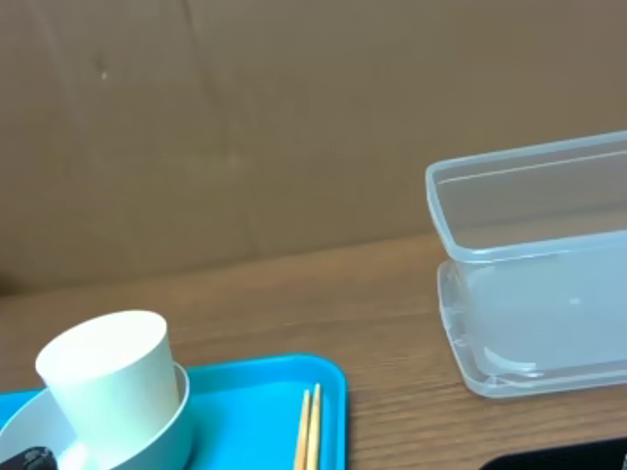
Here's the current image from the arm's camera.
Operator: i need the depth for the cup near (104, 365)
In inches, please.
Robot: The cup near (104, 365) sits about 13.4 inches away.
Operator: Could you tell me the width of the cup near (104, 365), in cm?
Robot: Best guess: 6.7 centimeters.
